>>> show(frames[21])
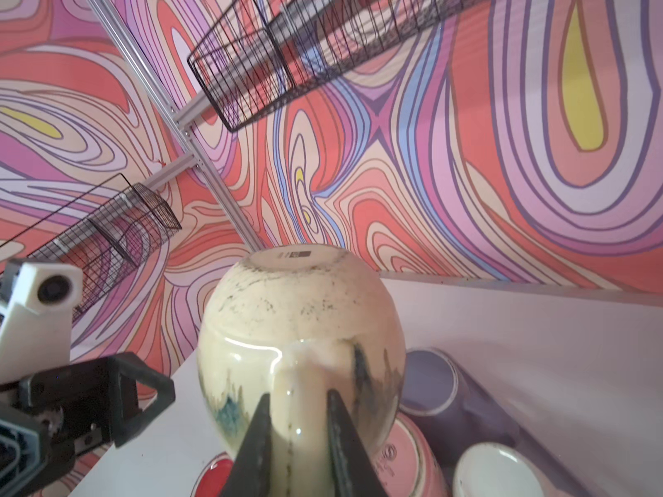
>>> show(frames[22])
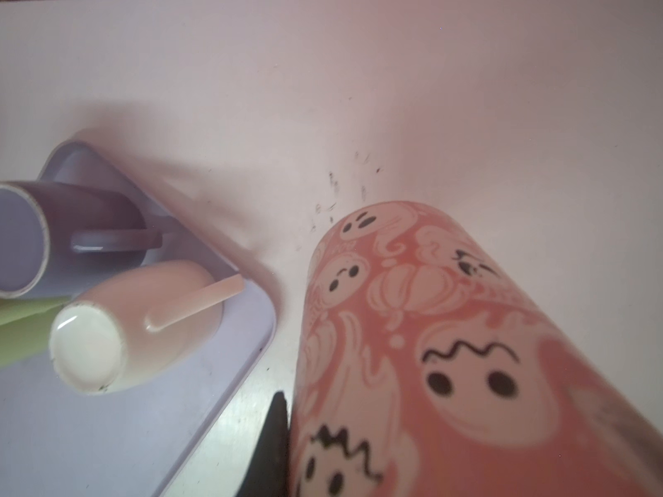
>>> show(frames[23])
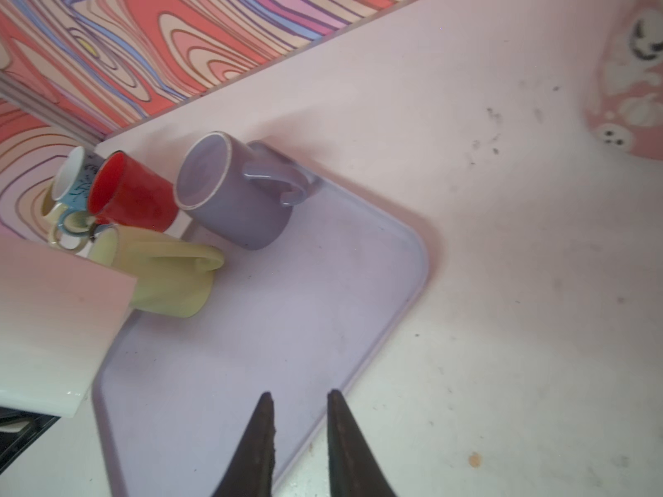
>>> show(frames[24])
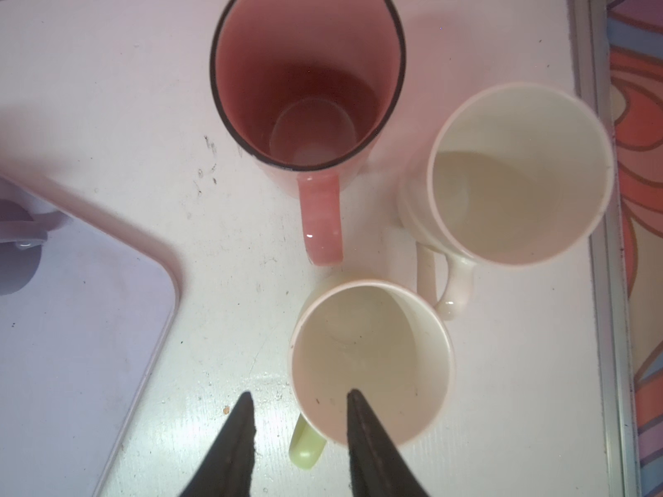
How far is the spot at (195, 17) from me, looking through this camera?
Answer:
Looks like 9.0 inches.
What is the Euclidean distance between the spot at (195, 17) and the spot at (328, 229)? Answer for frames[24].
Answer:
About 9.3 inches.
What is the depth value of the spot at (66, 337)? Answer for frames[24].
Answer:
It's 9.1 inches away.
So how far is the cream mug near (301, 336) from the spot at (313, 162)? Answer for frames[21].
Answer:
Straight line: 20.4 inches.
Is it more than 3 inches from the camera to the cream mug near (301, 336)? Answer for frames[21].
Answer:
yes
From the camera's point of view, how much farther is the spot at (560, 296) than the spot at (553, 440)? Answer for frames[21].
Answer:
4.8 inches behind.
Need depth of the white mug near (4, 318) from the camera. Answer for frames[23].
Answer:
Roughly 4.4 inches from the viewpoint.
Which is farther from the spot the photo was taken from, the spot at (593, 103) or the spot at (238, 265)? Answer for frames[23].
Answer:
The spot at (238, 265) sits farther back.
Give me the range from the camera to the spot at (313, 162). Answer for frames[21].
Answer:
About 22.6 inches.
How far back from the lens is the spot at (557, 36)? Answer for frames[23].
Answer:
9.2 inches.
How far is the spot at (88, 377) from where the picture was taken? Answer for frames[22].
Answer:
Somewhere near 5.7 inches.
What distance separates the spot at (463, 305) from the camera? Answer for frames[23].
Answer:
The depth is 8.0 inches.
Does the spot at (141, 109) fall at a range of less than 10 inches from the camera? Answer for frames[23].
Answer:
no
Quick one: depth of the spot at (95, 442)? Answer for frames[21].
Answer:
Estimated at 7.7 inches.
